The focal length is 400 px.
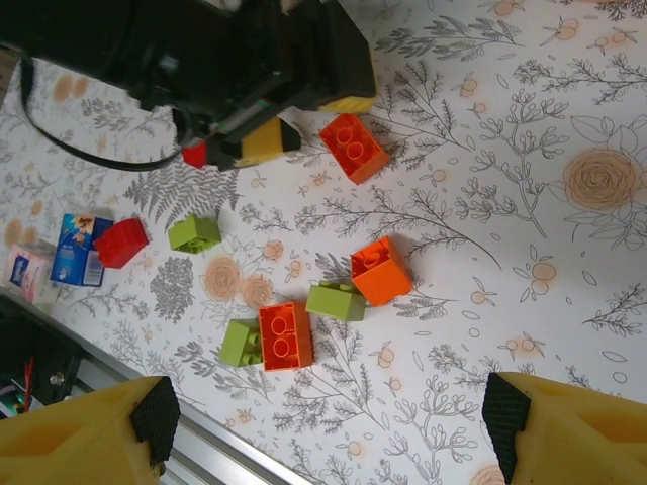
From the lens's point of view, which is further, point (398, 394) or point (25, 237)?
point (25, 237)

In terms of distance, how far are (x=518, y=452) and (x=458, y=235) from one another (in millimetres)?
201

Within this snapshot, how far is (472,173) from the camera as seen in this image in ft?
0.89

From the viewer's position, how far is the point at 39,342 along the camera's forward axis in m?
0.43

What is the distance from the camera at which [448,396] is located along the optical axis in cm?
25.5

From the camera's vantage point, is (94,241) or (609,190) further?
(94,241)

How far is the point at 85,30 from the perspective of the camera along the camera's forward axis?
0.512 ft

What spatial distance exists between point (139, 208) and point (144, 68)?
0.881 ft

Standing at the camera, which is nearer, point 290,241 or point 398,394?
point 398,394

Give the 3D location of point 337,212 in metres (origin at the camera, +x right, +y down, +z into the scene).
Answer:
(0.008, -0.023, 0.312)

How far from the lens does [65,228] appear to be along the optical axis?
41.7 centimetres

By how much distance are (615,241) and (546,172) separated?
5.8cm

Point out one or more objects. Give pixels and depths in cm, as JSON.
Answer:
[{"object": "small blue packet", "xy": [80, 248], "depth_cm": 40.3}]

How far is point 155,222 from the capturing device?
399 millimetres

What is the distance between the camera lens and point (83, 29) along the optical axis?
0.510ft

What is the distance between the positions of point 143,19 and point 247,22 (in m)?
0.05

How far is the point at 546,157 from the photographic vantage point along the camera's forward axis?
25.3 centimetres

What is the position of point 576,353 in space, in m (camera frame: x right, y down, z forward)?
(0.147, 0.065, 0.229)
